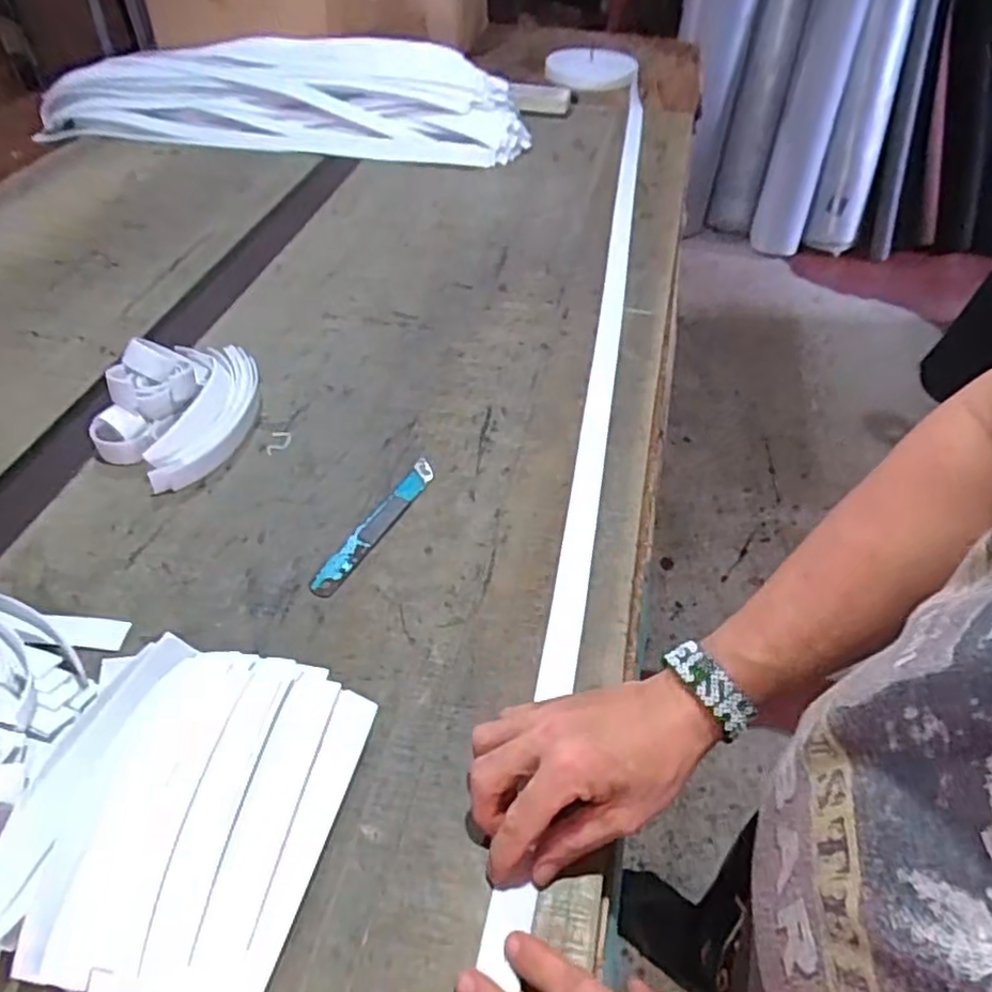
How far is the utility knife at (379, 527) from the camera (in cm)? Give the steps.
Edge pixels: (431, 464), (314, 594)
True span across the view: about 15.0 cm
Span in pixels = sqrt((431 - 314)^2 + (594 - 464)^2) = 175 px
Focal length: about 720 px
Distance = focal length * true span / span in pixels = 720 * 15.0 / 175 = 61.7 cm
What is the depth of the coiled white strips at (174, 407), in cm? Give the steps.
Edge pixels: (93, 419), (256, 418)
True span across the view: about 15.4 cm
Span in pixels = sqrt((256 - 93)^2 + (419 - 418)^2) = 163 px
Distance = focal length * true span / span in pixels = 720 * 15.4 / 163 = 68.0 cm
